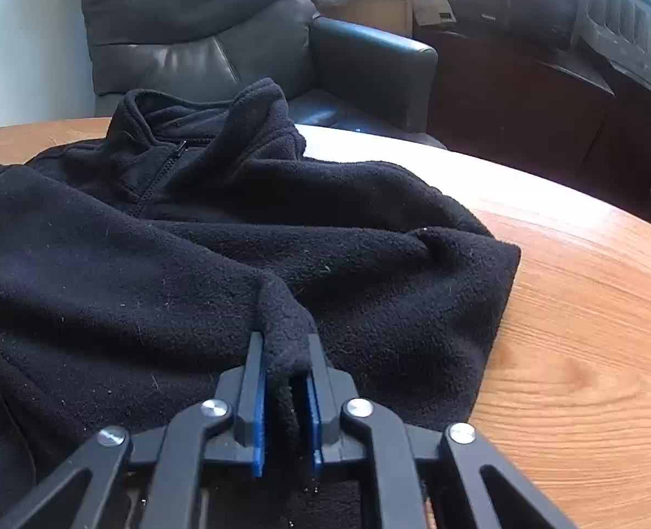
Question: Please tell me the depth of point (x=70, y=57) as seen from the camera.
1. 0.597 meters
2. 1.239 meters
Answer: 1

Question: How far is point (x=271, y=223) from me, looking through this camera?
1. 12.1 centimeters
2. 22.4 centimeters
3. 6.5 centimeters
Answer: 2

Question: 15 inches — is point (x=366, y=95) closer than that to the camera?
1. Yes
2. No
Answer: 2

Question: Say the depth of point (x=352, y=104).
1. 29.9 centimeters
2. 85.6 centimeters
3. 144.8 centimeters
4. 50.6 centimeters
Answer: 2

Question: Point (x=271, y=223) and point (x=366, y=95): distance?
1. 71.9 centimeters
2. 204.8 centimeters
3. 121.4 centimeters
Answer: 1

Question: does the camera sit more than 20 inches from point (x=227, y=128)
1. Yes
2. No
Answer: 2

